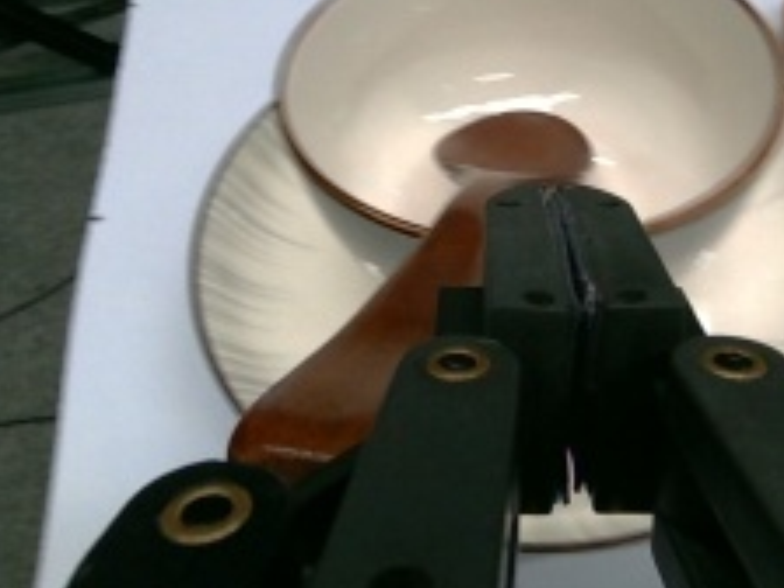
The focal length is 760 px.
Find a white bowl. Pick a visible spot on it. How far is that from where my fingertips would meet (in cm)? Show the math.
Where the fingertips would meet: pixel (568, 262), depth ≈ 11.2 cm
White bowl: pixel (565, 22), depth ≈ 21.8 cm
Forward = object depth − fingertip depth = 21.8 − 11.2 = 10.6 cm
Right of the fingertips ≈ 0.9 cm
Down from the fingertips ≈ -6.7 cm
Total distance = √(forward² + right² + down²) = √(10.6² + 0.9² + (-6.7)²) = 12.6 cm
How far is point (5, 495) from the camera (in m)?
0.872
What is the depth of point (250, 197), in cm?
21.8
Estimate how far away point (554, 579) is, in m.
0.170
